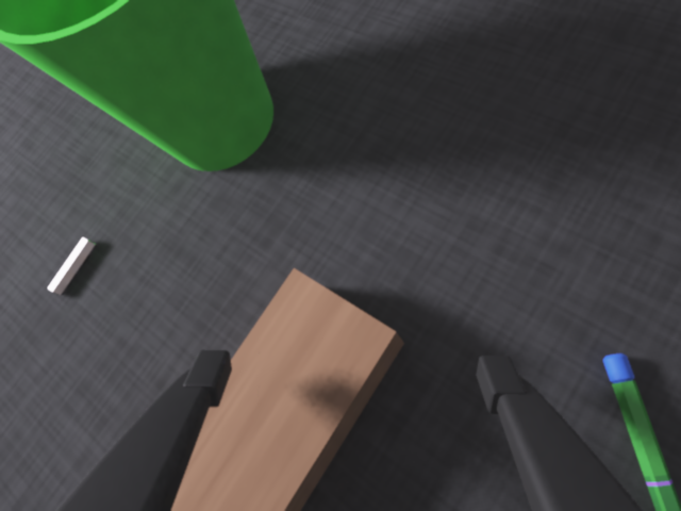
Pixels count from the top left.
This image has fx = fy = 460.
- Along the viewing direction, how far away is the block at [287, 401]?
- 6.2 in
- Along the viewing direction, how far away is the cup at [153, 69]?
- 6.2 in
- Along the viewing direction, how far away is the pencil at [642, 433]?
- 5.7 in
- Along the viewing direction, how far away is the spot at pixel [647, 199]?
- 6.9 in
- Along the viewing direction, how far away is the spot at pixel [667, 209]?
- 6.8 in
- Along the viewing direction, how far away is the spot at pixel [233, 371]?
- 6.5 in
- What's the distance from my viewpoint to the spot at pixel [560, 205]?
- 7.2 in
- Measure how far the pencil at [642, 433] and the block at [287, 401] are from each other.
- 4.5 in
